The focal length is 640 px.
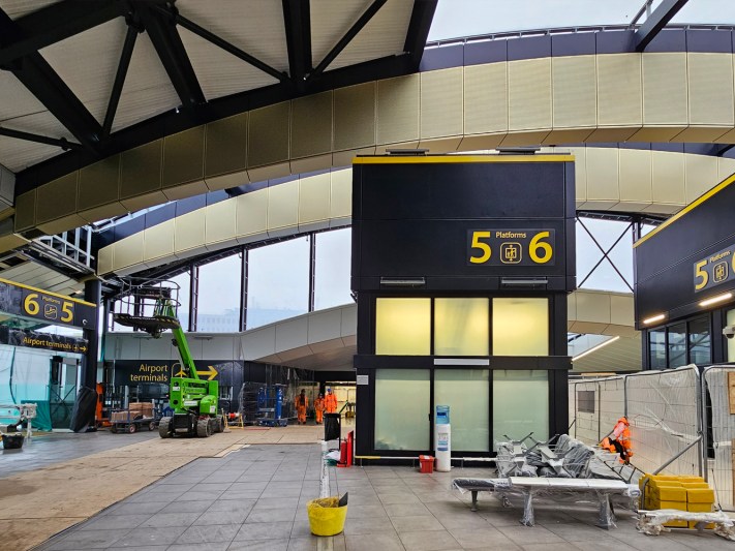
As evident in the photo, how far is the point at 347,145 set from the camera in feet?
56.3

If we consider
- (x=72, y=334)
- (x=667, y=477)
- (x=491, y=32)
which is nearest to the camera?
(x=667, y=477)

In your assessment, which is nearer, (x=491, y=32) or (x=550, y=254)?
(x=550, y=254)

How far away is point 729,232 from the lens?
1596 cm

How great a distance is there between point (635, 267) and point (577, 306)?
5.80 metres

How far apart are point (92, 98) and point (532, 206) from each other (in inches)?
435

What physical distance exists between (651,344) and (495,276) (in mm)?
11962

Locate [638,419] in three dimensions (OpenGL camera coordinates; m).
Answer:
(5.44, -2.89, -12.54)

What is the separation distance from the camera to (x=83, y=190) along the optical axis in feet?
62.1

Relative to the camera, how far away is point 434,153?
18024 millimetres

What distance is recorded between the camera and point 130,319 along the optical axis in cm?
2220

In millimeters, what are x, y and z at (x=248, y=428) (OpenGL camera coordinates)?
(-5437, -7028, -29522)

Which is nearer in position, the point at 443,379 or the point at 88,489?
the point at 88,489

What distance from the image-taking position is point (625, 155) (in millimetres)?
24751

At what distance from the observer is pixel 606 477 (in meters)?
9.05

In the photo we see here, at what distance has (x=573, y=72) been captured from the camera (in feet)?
54.0

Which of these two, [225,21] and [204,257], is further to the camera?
[204,257]

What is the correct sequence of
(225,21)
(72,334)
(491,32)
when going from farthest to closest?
(72,334), (491,32), (225,21)

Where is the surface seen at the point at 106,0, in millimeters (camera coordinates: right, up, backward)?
(-4730, 5006, -11821)

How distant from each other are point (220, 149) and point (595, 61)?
34.0ft

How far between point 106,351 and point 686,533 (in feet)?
105

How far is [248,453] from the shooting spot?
1758 centimetres

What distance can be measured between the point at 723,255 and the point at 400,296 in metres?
8.73
